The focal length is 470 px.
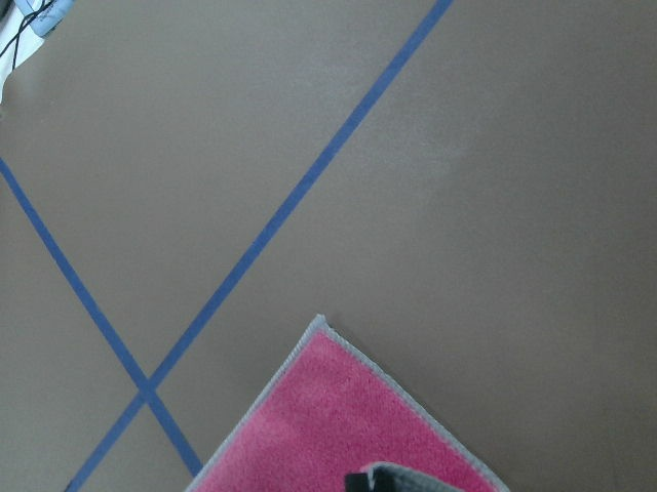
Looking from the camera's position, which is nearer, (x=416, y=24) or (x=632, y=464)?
(x=632, y=464)

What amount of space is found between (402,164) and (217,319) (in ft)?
0.526

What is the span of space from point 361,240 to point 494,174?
3.34 inches

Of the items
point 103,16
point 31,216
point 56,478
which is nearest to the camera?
point 56,478

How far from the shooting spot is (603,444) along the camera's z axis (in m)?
0.211

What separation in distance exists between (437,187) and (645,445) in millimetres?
160

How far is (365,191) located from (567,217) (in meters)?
0.115

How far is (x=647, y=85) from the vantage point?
9.54 inches

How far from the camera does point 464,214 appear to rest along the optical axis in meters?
0.267

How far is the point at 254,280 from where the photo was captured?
1.040 ft

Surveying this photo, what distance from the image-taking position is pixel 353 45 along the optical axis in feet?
1.092

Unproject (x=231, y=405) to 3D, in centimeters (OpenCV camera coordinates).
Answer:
(-6.1, 10.1, 29.6)

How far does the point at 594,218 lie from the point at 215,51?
316 mm

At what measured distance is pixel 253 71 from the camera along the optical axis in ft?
1.215

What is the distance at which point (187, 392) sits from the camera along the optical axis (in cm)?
31.5

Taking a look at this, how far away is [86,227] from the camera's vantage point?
16.09 inches

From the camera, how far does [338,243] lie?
29.6 cm

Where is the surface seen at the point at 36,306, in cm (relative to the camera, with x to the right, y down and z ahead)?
(-25.3, 5.4, 41.0)

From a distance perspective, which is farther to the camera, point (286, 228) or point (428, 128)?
point (286, 228)

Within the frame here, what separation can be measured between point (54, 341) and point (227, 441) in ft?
0.638

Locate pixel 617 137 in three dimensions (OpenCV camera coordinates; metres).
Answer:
(0.148, -0.055, 0.242)

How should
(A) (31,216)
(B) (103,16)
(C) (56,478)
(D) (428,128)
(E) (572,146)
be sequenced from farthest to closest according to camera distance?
1. (B) (103,16)
2. (A) (31,216)
3. (C) (56,478)
4. (D) (428,128)
5. (E) (572,146)
